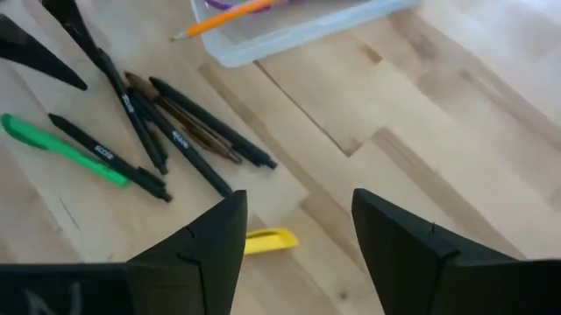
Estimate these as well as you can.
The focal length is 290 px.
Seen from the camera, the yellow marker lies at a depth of 8.9 inches.
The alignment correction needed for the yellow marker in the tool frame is 0.8 inches left and 3.3 inches down.
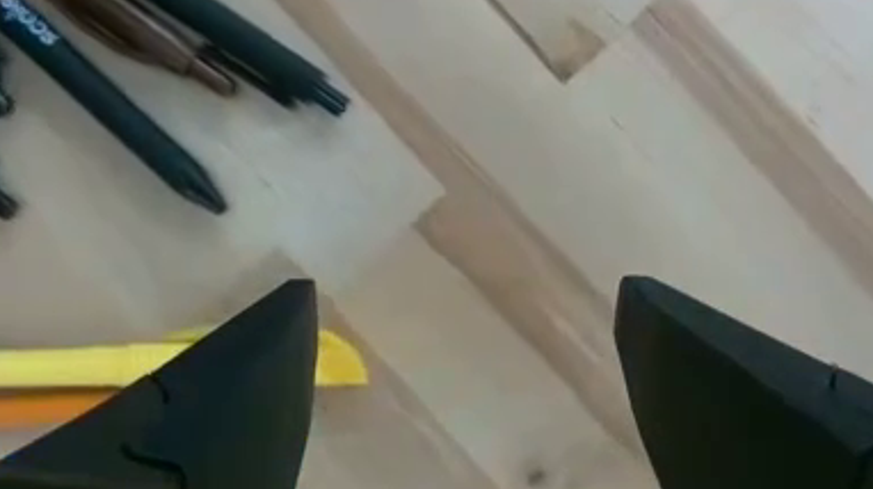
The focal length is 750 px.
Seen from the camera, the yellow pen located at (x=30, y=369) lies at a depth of 7.6 inches.
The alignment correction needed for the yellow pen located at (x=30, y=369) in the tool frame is 4.4 inches left and 2.2 inches down.
